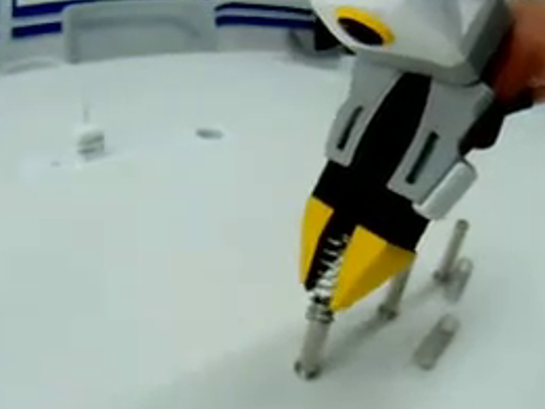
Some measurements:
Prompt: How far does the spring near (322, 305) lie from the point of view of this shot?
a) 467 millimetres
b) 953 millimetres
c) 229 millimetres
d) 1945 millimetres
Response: c

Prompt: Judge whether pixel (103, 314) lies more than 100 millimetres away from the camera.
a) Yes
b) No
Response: a

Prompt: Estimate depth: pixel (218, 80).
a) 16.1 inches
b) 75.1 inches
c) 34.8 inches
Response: c

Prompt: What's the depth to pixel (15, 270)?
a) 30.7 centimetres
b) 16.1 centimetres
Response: a

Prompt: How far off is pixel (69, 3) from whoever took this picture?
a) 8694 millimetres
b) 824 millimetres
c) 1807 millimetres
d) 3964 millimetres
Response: c

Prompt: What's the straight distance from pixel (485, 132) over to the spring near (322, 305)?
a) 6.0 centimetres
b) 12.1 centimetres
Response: b

